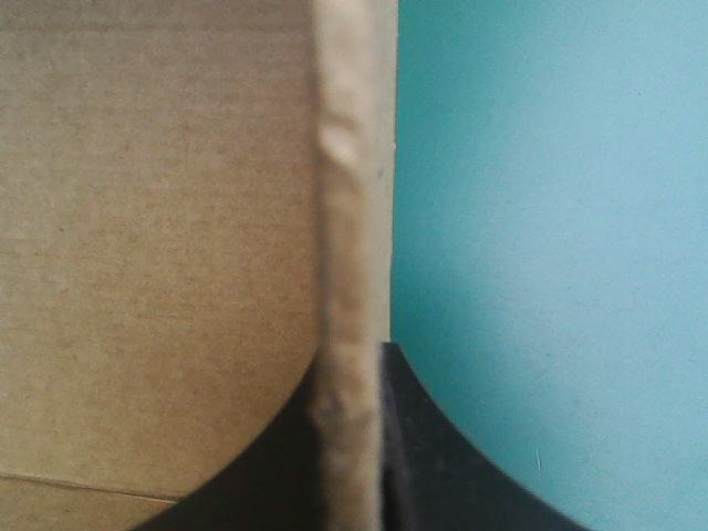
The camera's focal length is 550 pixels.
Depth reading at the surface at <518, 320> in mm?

Looks like 316 mm.

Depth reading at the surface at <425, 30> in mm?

Looks like 380 mm.

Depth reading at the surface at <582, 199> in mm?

Looks like 323 mm.

